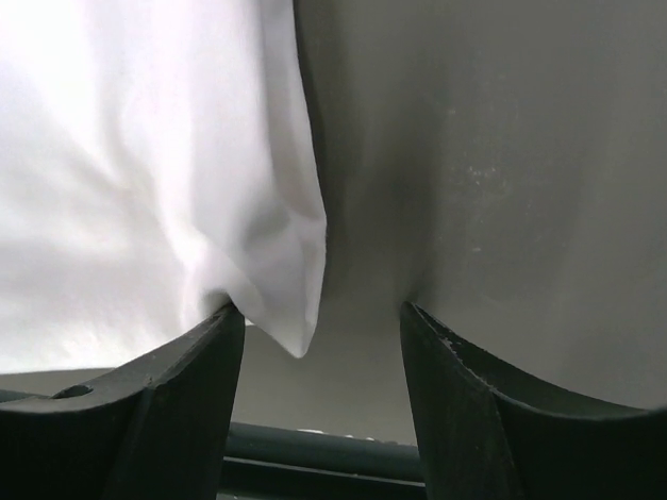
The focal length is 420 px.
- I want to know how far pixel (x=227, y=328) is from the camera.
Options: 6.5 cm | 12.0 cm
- 12.0 cm
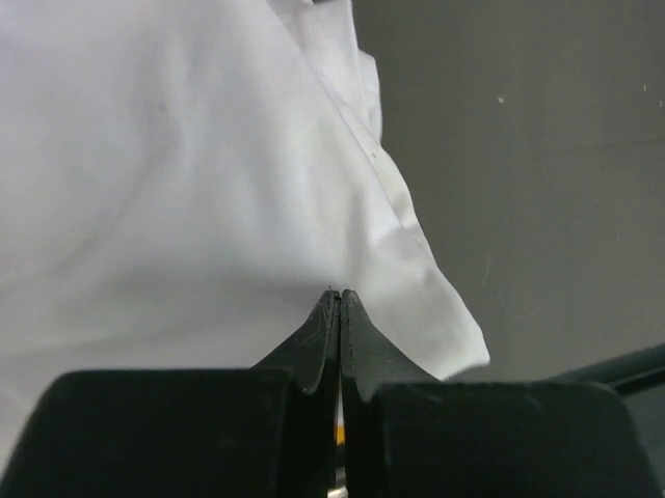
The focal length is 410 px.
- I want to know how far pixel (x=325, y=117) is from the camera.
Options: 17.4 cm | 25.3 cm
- 17.4 cm
